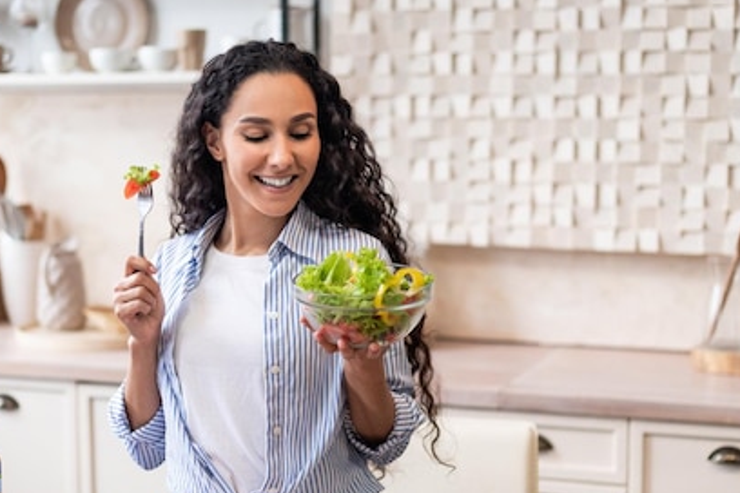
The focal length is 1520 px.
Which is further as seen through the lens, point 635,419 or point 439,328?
point 439,328

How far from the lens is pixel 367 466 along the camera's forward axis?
91.4 inches

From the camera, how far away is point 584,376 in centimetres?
361

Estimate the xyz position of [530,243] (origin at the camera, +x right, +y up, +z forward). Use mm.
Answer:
(416, 7, 3975)

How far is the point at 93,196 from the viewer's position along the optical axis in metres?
4.46

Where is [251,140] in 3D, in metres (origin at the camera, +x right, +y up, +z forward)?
(-0.18, 0.16, 2.25)

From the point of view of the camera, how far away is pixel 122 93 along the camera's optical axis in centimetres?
441

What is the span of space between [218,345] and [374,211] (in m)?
0.34

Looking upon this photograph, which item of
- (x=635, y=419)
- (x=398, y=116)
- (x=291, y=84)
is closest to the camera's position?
(x=291, y=84)

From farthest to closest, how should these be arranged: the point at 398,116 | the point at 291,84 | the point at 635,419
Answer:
the point at 398,116
the point at 635,419
the point at 291,84

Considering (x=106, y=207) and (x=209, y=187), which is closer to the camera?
(x=209, y=187)

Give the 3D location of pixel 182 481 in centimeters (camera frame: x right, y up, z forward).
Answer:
(-29, -36, 230)

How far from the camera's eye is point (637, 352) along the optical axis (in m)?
3.97

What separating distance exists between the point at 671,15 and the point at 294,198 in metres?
1.84

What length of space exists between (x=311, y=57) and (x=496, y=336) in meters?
1.89

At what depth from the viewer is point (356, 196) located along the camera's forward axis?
2412mm

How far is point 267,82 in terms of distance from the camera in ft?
7.47

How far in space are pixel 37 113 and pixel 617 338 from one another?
1.82m

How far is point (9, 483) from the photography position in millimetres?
3909

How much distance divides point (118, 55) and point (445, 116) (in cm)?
92

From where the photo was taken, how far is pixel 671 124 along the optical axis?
12.5 feet

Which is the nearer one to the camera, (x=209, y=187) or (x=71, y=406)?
(x=209, y=187)

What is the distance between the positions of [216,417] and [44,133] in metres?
2.39
